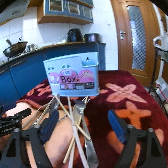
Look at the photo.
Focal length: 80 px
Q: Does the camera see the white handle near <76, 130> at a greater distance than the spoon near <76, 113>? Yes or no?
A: no
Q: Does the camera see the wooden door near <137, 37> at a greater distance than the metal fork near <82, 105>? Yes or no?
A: yes
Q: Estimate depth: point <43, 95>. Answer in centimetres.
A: Close to 31.0 cm.
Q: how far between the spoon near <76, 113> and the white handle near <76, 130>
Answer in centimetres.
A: I get 5.4 cm.
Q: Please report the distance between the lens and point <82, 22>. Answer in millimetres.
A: Looks like 1301 mm.
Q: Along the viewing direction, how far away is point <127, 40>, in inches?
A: About 43.7 in.
